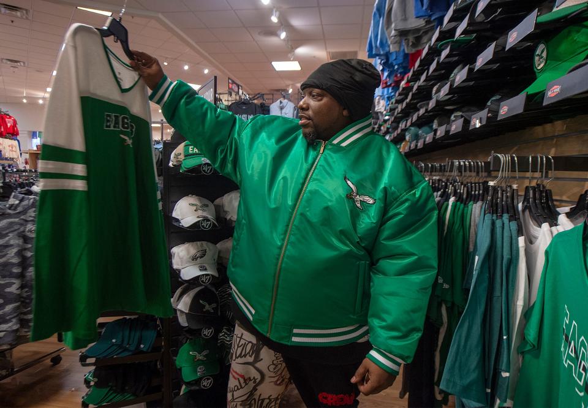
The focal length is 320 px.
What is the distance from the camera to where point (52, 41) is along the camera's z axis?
21.0ft

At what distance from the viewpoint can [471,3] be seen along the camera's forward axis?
1.40 metres

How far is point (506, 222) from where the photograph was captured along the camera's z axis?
1.15 m

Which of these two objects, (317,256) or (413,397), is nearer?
(317,256)

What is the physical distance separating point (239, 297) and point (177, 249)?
0.70 metres

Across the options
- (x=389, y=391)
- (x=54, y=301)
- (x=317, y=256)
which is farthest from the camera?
(x=389, y=391)

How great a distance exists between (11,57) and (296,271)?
9.66 metres

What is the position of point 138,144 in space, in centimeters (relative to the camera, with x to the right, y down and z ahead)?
(-54, -21, 112)

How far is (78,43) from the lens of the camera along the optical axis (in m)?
0.93

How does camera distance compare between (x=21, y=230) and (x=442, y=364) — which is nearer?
(x=442, y=364)

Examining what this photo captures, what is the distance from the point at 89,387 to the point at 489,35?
288cm

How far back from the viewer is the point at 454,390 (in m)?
1.18

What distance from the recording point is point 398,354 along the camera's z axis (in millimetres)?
1066

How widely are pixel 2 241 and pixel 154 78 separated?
1.52 meters

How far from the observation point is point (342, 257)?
113 cm

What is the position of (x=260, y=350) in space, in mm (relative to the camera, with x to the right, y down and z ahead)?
(-135, 582, 1292)

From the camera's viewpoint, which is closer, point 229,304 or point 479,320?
point 479,320

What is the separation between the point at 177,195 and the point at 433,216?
5.32ft

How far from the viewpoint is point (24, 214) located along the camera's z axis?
1948 mm

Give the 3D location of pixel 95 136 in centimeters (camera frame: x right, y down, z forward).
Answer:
(-59, -20, 97)

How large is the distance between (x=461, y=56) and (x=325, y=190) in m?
1.20

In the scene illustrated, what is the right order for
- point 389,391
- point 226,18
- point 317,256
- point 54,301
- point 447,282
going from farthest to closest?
point 226,18, point 389,391, point 447,282, point 317,256, point 54,301

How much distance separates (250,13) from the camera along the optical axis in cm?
535
